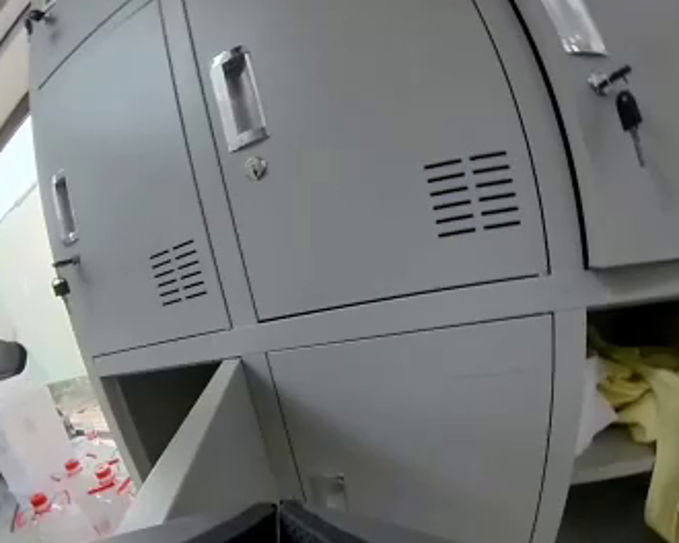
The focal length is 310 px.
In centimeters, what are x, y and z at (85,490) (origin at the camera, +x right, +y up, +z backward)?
(-89.0, -73.9, -68.7)

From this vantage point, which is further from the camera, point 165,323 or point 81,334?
point 81,334

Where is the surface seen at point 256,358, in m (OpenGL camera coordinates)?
(-0.083, -0.086, -0.295)

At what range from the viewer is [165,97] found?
29.6 cm

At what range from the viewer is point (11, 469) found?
67.2 cm

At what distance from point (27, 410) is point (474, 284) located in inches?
61.28

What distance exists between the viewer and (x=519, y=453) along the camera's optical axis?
24.7cm

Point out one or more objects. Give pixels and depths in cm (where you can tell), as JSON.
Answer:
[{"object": "grey lockers", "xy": [381, 130], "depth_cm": 26.0}, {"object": "yellow cloth", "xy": [657, 406]}, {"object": "key", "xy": [622, 107]}]

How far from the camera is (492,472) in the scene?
253 mm

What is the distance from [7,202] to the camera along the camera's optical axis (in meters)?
1.420

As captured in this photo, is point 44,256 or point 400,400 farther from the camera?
point 44,256

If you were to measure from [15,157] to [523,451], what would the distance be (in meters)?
2.647

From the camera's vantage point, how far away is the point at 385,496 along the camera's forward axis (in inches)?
10.83

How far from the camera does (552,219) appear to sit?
23.7 cm

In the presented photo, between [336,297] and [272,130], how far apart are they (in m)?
0.161

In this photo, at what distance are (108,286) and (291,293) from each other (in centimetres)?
24.9

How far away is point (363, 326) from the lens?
0.893 ft

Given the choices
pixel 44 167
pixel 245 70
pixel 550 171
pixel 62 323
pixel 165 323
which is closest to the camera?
pixel 550 171
